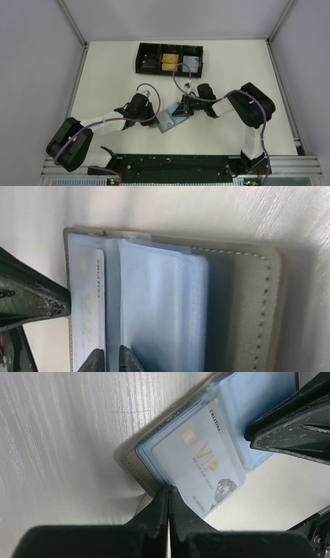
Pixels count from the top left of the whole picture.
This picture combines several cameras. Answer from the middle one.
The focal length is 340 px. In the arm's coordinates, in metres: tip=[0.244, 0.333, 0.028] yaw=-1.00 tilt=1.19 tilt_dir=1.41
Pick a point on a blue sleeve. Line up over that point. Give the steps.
Blue sleeve: at (160, 322)
Spot straight below the gripper: (142, 349)
Error right in the picture: about 0.033 m
Error up in the picture: about 0.022 m
Picture right, in the arm's axes = (cos(yaw), sin(yaw)) = (cos(-1.00), sin(-1.00)) = (0.540, -0.841)
Picture up, in the arm's axes = (-sin(yaw), cos(yaw)) = (0.841, 0.540)
Move = error right * picture right + error up * picture up = 0.033 * (0.540, -0.841) + 0.022 * (0.841, 0.540) = (0.036, -0.016) m
New position = tip + move = (0.244, 0.333) + (0.036, -0.016) = (0.280, 0.317) m
Length of the move = sqrt(0.036^2 + (-0.016)^2) = 0.039 m
Lined up before moving (within 0.02 m)? 0.039 >= 0.02, so no
